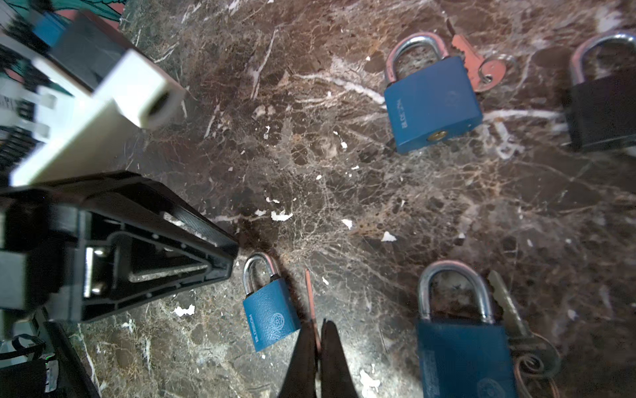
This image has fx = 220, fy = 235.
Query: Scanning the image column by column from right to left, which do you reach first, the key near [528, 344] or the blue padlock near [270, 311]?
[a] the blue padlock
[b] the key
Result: b
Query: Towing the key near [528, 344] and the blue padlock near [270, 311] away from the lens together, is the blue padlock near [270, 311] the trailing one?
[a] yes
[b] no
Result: b
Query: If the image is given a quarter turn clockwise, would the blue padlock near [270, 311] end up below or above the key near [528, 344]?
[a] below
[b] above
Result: b
